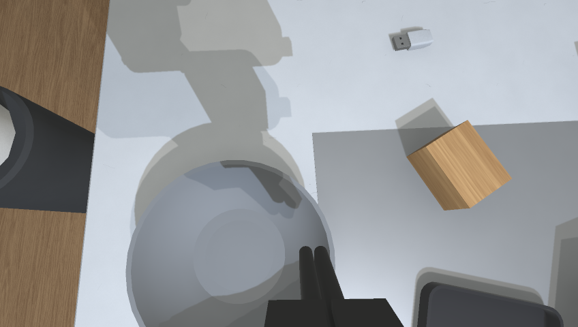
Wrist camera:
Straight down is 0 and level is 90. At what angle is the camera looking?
approximately 12 degrees
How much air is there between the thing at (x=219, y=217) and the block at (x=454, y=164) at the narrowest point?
approximately 9.1 centimeters
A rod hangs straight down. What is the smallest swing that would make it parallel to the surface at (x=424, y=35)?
approximately 88 degrees
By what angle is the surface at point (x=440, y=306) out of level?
approximately 0 degrees
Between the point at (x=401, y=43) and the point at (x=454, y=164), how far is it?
approximately 11.7 centimeters
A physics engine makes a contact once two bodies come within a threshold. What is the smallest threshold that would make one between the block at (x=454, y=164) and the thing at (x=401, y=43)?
approximately 7.9 centimeters
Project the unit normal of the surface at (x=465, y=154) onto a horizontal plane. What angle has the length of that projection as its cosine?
approximately 90 degrees
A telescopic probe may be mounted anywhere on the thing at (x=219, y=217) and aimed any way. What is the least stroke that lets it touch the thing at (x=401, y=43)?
approximately 15.7 centimeters
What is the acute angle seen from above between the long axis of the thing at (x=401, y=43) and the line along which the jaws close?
approximately 12 degrees
